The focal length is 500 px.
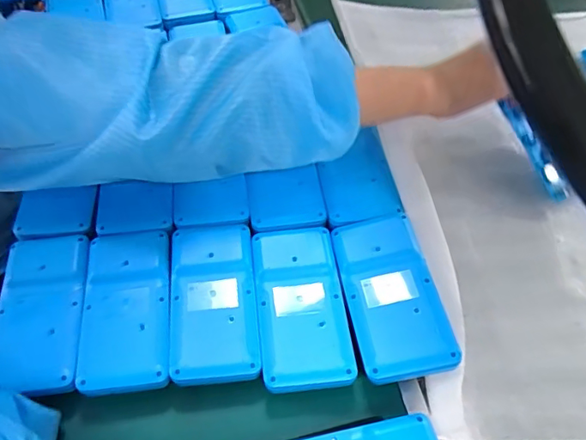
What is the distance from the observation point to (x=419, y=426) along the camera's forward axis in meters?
0.352

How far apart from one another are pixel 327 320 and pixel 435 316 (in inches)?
3.20

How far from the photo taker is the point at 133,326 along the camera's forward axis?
39.2 centimetres

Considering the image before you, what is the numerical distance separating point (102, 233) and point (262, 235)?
147 millimetres

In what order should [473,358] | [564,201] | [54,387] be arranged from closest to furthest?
1. [54,387]
2. [473,358]
3. [564,201]

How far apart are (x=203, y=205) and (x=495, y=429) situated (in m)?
0.296

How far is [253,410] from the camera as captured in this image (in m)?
0.382

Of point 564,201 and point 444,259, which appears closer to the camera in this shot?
point 444,259

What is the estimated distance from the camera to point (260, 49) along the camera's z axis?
426 mm

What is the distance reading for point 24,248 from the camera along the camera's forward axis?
0.427m

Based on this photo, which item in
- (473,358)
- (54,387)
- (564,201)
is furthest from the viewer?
(564,201)

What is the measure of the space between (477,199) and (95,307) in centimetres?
37.1

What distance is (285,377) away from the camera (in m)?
0.375

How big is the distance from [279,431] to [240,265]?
133 mm

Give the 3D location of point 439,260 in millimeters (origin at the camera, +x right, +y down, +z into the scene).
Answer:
(126, 35, 443)

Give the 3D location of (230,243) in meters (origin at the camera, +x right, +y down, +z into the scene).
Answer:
(-0.055, 0.021, 0.438)

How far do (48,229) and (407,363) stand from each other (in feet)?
1.080

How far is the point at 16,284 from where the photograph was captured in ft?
1.337

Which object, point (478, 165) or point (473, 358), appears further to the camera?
point (478, 165)

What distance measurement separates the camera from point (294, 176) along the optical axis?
1.588 ft

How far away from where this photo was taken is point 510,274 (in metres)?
0.460

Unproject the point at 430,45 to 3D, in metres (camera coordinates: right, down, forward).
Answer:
(0.174, -0.222, 0.655)

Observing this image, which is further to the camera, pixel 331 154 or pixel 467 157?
pixel 467 157
